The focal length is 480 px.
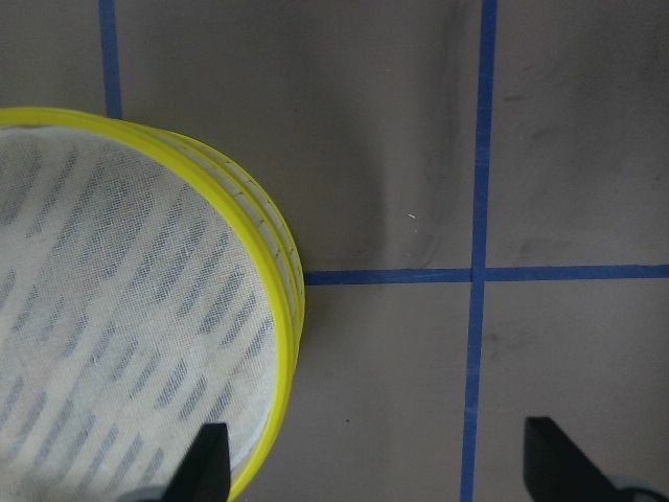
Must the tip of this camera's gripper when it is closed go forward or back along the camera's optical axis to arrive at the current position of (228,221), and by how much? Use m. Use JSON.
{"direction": "forward", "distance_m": 0.044}

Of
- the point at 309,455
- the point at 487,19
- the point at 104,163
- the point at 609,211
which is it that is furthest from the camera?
the point at 309,455

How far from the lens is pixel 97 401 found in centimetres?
25.4

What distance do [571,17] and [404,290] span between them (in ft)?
0.686

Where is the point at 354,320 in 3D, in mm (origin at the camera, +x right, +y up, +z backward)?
(10, -52, -343)

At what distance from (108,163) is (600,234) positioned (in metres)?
0.313

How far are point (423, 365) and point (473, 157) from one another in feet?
0.496

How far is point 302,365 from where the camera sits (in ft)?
1.140

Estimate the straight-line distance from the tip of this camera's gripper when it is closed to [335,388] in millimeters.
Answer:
197

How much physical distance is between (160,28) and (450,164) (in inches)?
8.09

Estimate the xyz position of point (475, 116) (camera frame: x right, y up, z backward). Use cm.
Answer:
(8.9, 8.7, -32.0)

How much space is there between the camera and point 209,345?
9.85 inches

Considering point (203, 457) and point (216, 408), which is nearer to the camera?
point (203, 457)

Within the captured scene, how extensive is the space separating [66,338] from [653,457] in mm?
419

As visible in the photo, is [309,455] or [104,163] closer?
[104,163]

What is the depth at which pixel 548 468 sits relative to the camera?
12.9cm

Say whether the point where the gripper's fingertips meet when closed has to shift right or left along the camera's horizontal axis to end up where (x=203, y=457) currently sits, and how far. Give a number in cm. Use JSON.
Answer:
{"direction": "left", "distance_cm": 4.6}

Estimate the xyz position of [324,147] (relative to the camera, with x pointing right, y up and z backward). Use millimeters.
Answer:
(-11, 66, -320)

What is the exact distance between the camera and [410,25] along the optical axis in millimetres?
308

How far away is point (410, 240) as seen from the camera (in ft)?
1.095

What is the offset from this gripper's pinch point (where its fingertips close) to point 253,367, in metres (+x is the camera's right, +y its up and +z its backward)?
(-0.057, -0.003, -0.094)

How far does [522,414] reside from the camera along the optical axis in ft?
1.183

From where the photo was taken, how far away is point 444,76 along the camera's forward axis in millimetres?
315

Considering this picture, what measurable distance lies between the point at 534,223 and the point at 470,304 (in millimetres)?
72

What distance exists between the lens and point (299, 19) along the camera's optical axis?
30.5cm

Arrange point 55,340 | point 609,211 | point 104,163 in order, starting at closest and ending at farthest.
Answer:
point 104,163 → point 55,340 → point 609,211

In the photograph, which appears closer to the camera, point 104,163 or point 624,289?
point 104,163
